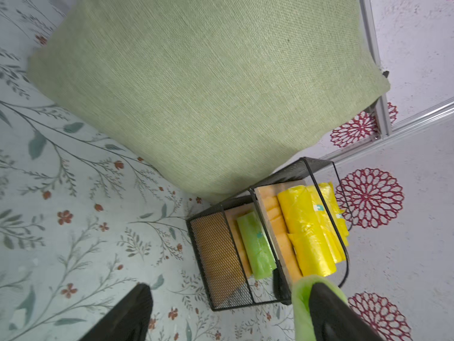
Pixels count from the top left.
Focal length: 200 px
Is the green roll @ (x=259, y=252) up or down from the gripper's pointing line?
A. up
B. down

B.

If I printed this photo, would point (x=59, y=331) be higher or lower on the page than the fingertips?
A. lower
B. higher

A.

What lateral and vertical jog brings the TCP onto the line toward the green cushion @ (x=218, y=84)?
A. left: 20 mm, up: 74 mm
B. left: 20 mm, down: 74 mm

A.

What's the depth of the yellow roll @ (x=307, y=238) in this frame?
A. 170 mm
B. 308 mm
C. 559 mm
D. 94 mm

B.

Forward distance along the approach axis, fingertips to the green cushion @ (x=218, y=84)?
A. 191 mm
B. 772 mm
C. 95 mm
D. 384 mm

A.

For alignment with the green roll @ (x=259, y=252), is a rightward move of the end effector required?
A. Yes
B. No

A.

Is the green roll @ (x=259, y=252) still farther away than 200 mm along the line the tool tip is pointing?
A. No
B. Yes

B.

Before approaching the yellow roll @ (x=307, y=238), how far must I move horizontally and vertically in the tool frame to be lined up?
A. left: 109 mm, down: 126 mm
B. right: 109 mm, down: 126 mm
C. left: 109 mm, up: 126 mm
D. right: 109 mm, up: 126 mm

B.

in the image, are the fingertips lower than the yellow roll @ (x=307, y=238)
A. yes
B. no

A.

